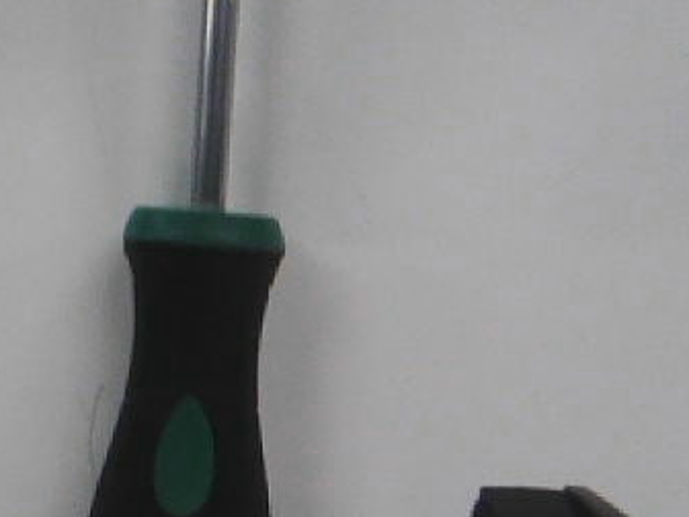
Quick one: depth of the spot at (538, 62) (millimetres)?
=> 174 millimetres
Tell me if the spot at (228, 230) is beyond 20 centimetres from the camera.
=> Nope
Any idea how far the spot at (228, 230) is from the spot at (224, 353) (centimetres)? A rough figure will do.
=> 2 centimetres
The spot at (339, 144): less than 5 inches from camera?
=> Nope
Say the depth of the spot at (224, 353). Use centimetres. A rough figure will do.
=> 16 centimetres
